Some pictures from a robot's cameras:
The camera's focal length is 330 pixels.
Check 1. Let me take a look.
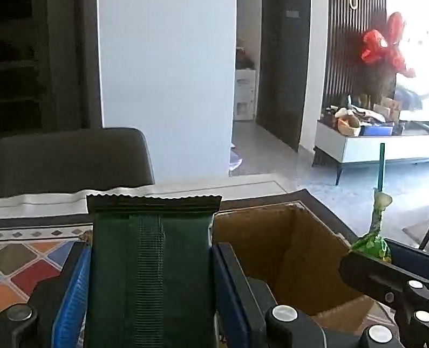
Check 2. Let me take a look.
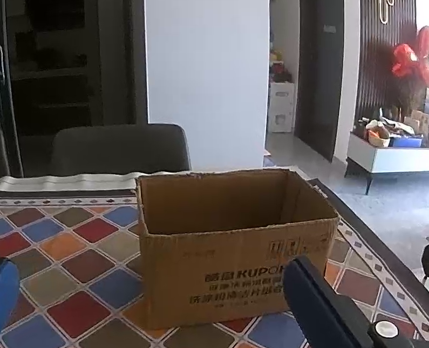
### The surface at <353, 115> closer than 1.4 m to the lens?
no

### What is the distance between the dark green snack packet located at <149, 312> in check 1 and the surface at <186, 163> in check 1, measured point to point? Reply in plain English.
Between the dark green snack packet located at <149, 312> in check 1 and the surface at <186, 163> in check 1, the distance is 1.46 m.

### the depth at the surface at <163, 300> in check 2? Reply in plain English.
The surface at <163, 300> in check 2 has a depth from the camera of 0.36 m.

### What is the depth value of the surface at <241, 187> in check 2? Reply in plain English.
Relative to the camera, the surface at <241, 187> in check 2 sits at a depth of 0.49 m.

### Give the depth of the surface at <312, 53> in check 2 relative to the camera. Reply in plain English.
Along the camera's viewing axis, the surface at <312, 53> in check 2 is 3.38 m out.

